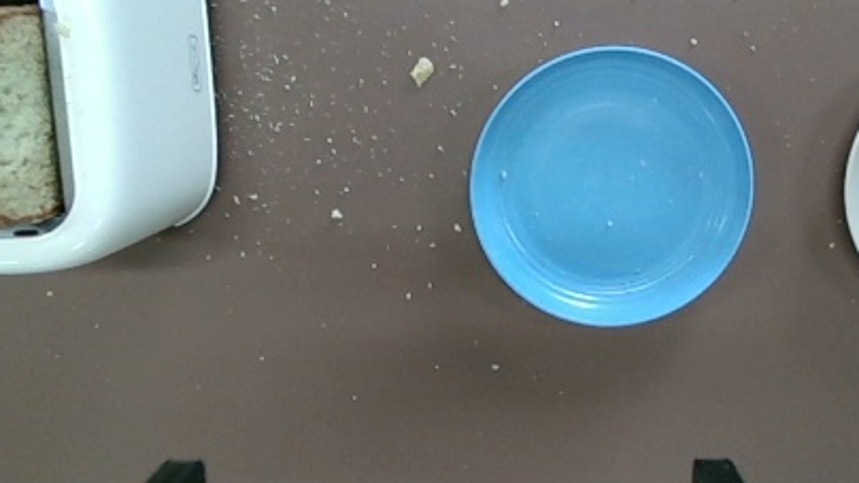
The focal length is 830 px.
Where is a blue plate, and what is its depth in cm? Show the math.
Position in the image: (613, 162)
Edge pixels: (470, 187), (751, 187)
Size in the image = 751 - 470 = 281 px
Real size ≈ 19.4 cm
Distance = focal length * real size / size in the image = 830 * 19.4 / 281 = 57.3 cm
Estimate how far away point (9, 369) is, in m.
0.619
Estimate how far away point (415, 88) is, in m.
0.587
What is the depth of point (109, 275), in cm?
60.8
